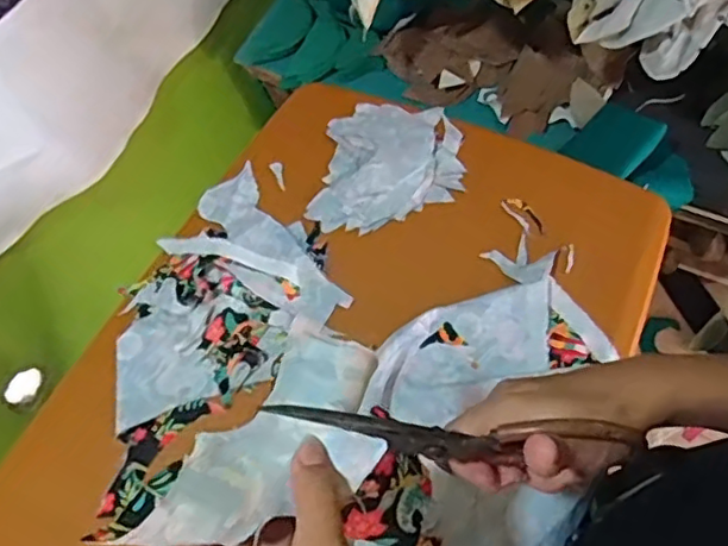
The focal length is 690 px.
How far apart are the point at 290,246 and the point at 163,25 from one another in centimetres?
41.2

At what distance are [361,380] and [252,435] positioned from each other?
0.197 feet

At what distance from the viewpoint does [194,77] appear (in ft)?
3.731

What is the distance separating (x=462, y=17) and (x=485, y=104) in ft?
0.445

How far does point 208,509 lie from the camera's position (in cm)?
31.3

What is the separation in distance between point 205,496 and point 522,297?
1.346 ft

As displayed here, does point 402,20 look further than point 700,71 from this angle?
Yes

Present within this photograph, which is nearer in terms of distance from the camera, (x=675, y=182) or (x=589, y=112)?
(x=675, y=182)

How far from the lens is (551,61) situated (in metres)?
0.904

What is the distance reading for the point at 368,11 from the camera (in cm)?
75.4

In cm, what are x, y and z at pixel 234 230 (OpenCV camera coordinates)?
(-13.1, -4.9, 77.1)

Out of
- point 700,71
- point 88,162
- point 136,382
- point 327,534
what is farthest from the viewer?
point 88,162

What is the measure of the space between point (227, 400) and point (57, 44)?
46.5cm

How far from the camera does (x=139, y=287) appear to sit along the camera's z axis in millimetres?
771

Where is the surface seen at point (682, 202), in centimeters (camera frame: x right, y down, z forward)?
(38.2, -8.3, 77.6)

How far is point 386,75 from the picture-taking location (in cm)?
95.3

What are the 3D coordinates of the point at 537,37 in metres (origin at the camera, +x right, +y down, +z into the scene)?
(0.241, -0.329, 0.914)

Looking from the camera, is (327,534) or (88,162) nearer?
(327,534)

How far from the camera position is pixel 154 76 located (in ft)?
3.178

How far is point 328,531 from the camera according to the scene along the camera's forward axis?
0.314m

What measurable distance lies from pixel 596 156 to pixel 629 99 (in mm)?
102

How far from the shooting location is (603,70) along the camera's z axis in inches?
31.84

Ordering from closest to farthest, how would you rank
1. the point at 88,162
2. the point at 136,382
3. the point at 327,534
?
the point at 327,534, the point at 136,382, the point at 88,162
